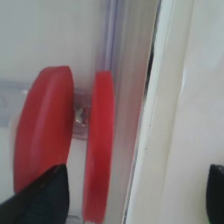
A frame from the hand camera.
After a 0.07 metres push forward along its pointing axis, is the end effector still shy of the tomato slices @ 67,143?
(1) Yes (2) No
(2) No
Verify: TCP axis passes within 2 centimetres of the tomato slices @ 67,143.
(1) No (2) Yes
(1) No
